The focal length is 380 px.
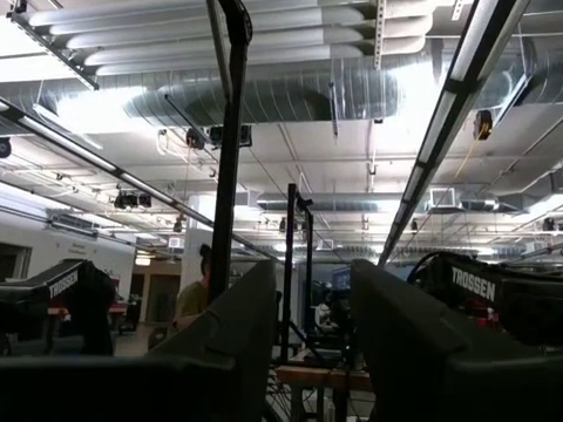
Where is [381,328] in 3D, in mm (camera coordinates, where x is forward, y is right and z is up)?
(83, 22, -26)

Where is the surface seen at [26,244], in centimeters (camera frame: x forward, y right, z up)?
(560.9, -380.5, -49.9)

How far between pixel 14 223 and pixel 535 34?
256.12 inches

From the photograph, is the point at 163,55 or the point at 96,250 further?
the point at 96,250

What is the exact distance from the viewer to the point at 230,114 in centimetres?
89.3

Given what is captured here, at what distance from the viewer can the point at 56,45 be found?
251.2cm

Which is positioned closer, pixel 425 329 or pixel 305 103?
pixel 425 329

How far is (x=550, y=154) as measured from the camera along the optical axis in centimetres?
394.8

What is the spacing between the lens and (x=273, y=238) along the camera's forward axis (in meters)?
5.696

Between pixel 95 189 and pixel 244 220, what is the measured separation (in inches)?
87.87

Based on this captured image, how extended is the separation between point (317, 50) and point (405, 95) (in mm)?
665

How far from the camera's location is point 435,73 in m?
2.398

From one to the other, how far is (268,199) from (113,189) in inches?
90.94

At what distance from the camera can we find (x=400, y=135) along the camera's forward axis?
3.801 meters

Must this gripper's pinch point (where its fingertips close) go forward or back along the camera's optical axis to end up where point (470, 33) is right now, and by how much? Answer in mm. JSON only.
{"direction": "forward", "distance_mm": 1622}

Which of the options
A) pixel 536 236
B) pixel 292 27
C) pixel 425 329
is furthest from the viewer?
pixel 536 236

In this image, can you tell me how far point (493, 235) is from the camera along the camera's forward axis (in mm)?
5447

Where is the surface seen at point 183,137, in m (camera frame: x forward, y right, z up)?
(4.025, -1.041, 0.782)

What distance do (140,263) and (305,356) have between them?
172.07 inches

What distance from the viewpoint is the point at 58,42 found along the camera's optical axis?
2510 mm

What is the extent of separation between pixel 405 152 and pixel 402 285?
4327 millimetres

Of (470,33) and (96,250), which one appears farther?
(96,250)

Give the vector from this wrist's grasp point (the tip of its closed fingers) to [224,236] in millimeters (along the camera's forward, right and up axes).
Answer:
(716, -135, -37)

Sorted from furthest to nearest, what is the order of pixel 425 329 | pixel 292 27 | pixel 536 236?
pixel 536 236, pixel 292 27, pixel 425 329

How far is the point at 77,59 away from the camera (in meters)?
2.646

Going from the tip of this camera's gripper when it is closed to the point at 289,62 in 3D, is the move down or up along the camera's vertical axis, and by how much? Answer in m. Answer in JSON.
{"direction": "up", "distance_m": 1.026}

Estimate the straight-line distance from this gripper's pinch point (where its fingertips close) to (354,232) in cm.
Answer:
558.9
